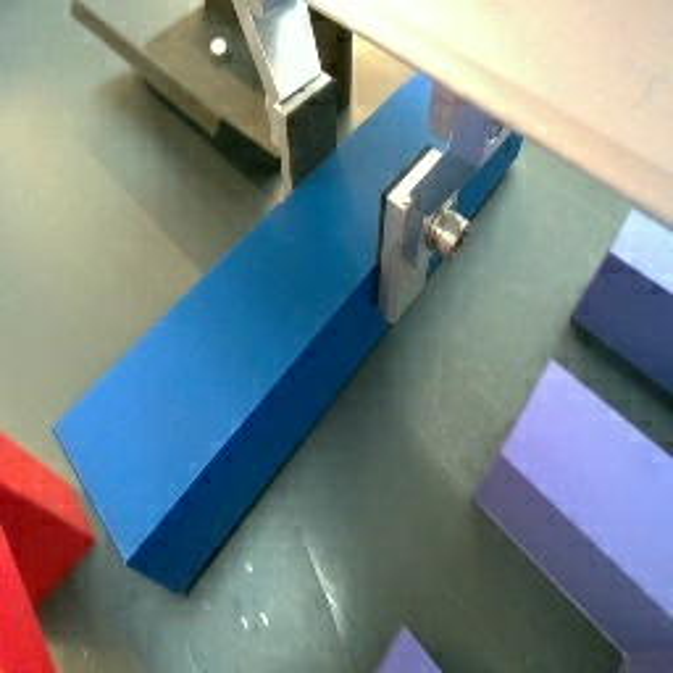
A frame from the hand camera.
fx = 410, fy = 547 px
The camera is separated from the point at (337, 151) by 0.149m.
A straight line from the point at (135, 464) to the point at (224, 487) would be 0.024m long.
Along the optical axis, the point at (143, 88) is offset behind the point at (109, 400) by 0.132m.
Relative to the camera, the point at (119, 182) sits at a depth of 0.206m.
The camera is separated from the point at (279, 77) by 0.125m.
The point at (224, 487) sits 0.111m from the camera.
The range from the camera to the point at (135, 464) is 0.100m.
